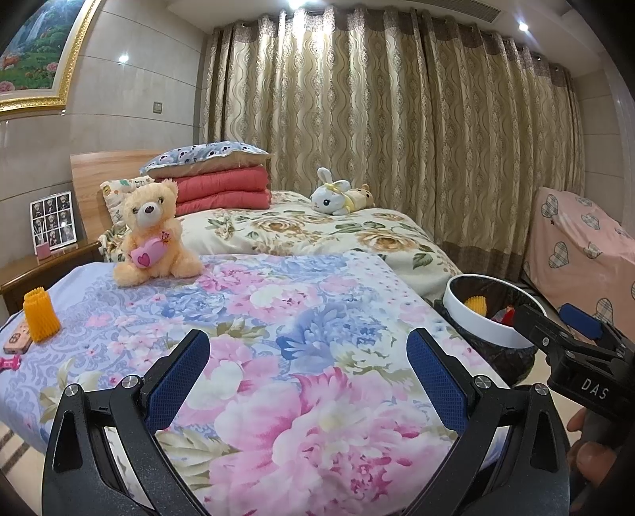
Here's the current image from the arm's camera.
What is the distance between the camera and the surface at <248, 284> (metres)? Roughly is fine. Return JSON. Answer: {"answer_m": 0.45}
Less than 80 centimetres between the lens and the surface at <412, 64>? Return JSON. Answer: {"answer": false}
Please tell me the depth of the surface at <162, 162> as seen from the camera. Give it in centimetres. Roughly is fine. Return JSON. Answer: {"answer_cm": 87}
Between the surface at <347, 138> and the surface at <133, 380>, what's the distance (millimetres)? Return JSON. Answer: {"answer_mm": 1817}
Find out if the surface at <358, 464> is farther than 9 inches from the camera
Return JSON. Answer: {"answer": false}
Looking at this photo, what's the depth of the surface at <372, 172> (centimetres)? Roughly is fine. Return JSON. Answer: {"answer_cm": 160}
